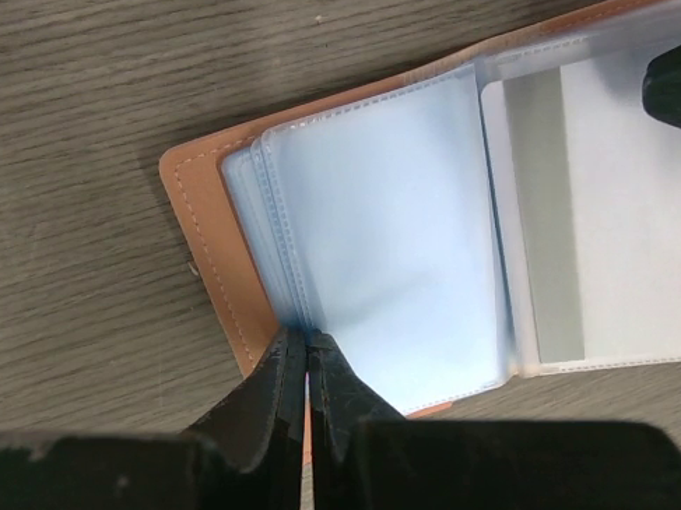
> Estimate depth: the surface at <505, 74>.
13.9 cm
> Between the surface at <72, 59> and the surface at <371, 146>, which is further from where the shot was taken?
The surface at <371, 146>
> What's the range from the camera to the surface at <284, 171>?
12.9 cm
